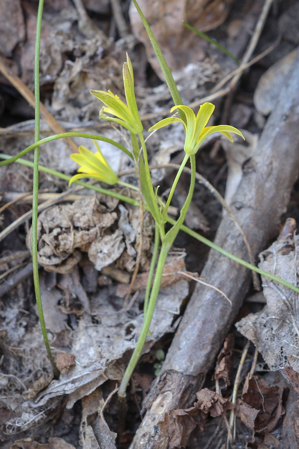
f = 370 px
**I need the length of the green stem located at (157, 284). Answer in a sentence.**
The span of the green stem located at (157, 284) along its longest direction is 7.0 cm.

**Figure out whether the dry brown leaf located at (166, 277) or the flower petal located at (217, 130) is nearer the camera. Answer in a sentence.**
Comparing how far the flower petal located at (217, 130) and the dry brown leaf located at (166, 277) are from the camera, the nearer is the flower petal.

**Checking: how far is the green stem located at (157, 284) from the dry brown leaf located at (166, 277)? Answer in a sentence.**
The segment joining the green stem located at (157, 284) and the dry brown leaf located at (166, 277) has a length of 1.7 cm.

